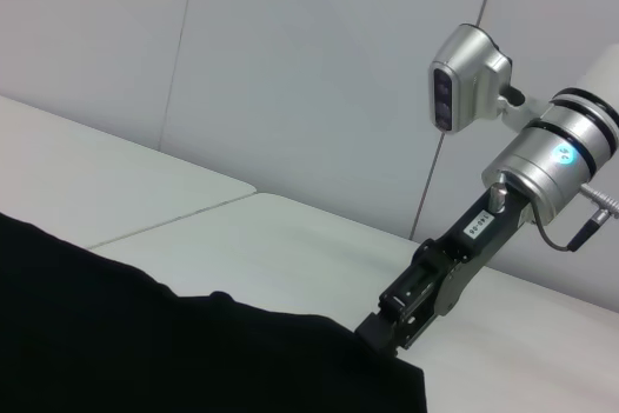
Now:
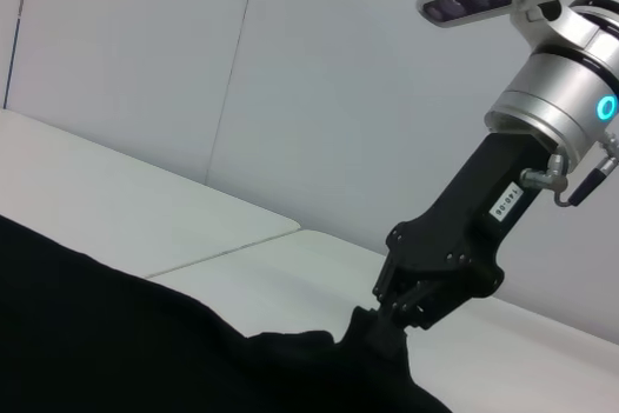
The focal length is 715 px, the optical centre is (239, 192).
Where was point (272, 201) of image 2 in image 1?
[226, 166]
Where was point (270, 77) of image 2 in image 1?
[220, 38]
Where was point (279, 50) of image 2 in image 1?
[229, 10]
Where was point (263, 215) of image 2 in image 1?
[217, 180]
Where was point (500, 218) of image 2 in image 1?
moved
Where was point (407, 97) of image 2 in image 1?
[358, 56]
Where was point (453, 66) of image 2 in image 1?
[403, 24]
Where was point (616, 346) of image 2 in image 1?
[564, 297]
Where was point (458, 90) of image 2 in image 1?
[408, 48]
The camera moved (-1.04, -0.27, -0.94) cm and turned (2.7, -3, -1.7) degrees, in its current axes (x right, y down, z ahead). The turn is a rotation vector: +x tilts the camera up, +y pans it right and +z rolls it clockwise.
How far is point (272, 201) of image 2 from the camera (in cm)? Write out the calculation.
Same point in image 1: (226, 166)
Lens distortion: small
With the camera's turn undone = (226, 166) rotated by (-2.7, 3, 1.7) degrees = (264, 200)
Parallax in x = 264 − 272 = -8 px, too small to triangulate
Depth ≈ 94.7 cm
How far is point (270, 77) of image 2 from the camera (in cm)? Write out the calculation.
Same point in image 1: (220, 38)
Lens distortion: small
With the camera's turn undone = (220, 38) rotated by (-2.7, 3, 1.7) degrees = (261, 73)
Parallax in x = 261 − 270 = -9 px, too small to triangulate
Depth ≈ 92.3 cm
